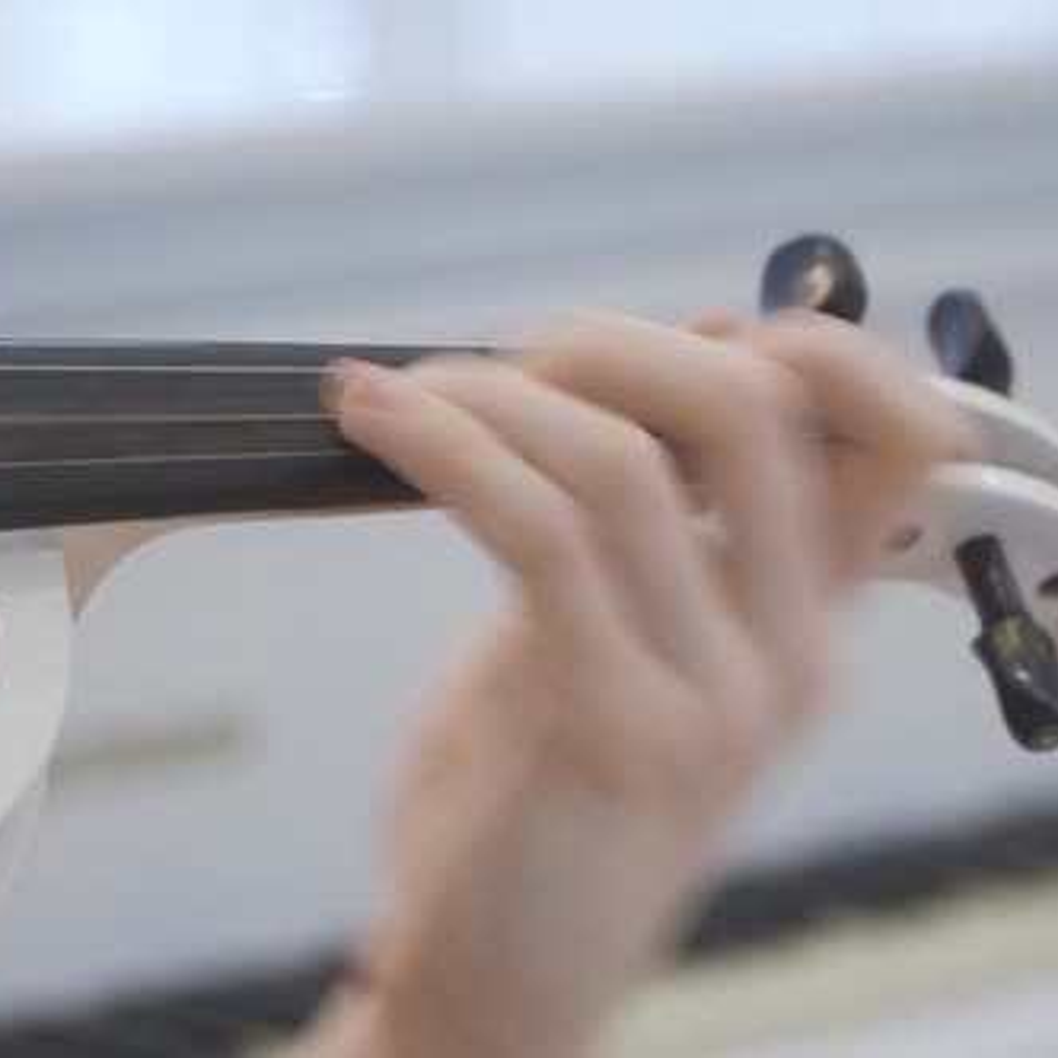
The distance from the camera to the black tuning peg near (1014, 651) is 526 mm.
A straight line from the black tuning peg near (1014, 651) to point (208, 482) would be 132 mm long.
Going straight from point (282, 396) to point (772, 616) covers 88 mm.
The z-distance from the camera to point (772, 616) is 486 mm.
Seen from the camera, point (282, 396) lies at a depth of 513 mm.
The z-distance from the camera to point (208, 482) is 511 mm.
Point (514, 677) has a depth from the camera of 528 mm.
